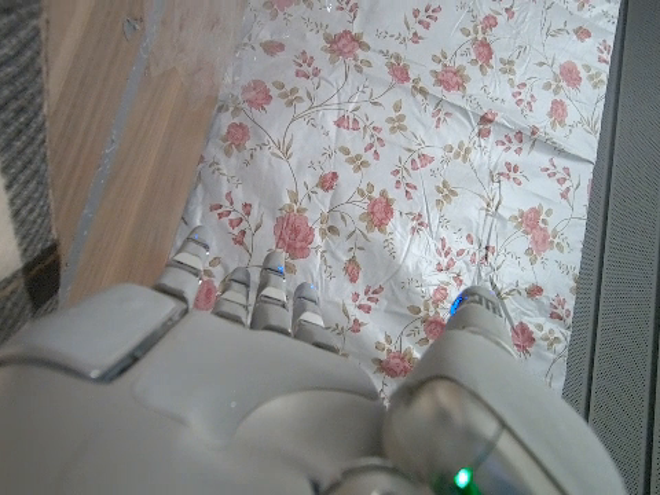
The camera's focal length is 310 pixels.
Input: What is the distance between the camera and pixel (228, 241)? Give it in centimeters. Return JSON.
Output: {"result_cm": 56.1}
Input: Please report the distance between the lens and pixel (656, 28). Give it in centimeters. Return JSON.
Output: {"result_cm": 142.8}
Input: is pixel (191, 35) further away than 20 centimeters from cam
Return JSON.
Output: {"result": true}
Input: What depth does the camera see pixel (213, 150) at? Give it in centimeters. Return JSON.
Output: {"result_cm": 57.2}
